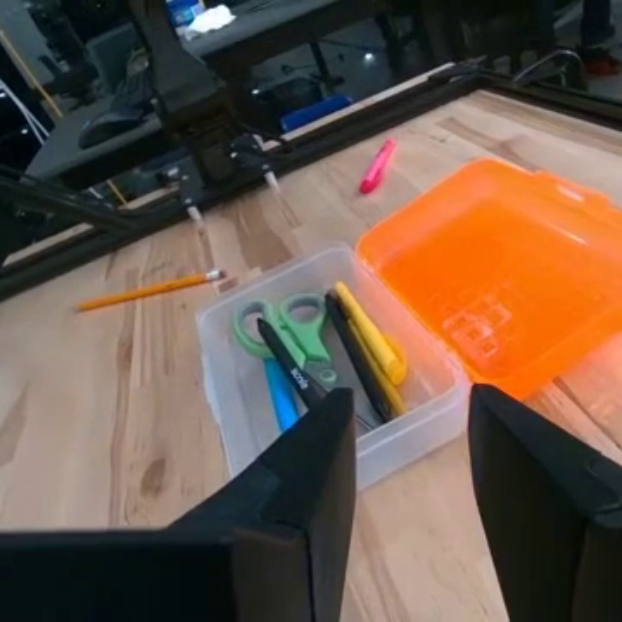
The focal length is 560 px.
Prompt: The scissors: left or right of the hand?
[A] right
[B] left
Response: B

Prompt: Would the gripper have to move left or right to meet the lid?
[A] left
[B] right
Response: B

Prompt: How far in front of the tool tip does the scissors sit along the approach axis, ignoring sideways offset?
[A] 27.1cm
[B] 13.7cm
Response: A

